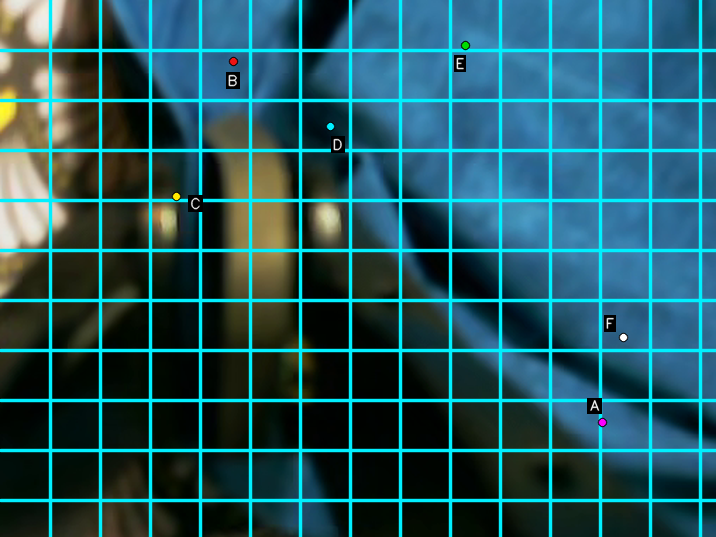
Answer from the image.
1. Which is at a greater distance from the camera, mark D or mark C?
Mark D.
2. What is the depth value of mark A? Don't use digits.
Fourteen centimetres.
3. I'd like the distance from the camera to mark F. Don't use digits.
Fourteen centimetres.
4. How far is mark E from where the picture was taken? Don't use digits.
Thirteen centimetres.
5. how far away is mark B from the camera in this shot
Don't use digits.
Twelve centimetres.
